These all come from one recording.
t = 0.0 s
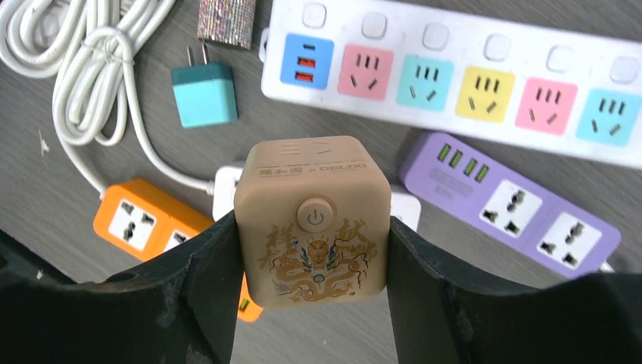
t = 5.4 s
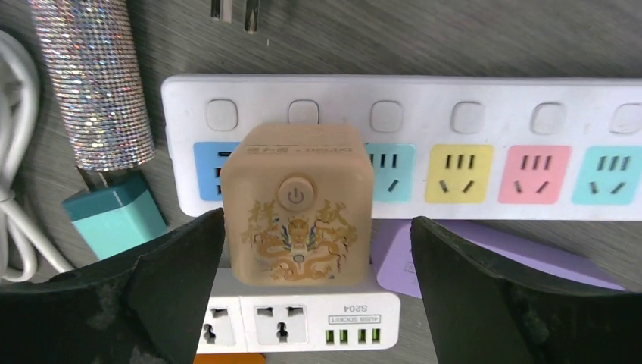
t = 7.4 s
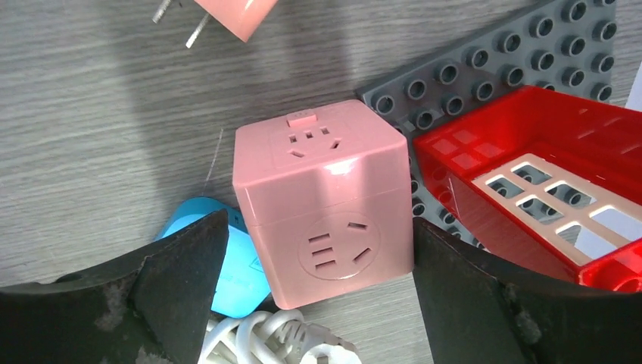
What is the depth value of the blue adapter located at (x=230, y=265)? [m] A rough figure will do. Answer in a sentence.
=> The depth of the blue adapter located at (x=230, y=265) is 0.17 m.
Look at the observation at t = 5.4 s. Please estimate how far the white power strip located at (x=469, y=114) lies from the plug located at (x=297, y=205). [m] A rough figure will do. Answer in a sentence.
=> A string stretched from the white power strip located at (x=469, y=114) to the plug located at (x=297, y=205) would measure 0.10 m.
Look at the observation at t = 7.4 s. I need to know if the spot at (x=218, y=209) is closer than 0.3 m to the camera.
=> Yes
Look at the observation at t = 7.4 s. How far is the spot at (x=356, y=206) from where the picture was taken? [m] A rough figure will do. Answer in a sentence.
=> The range from the camera to the spot at (x=356, y=206) is 0.11 m.
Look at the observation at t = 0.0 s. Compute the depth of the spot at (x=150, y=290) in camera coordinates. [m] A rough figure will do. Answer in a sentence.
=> Relative to the camera, the spot at (x=150, y=290) sits at a depth of 0.07 m.
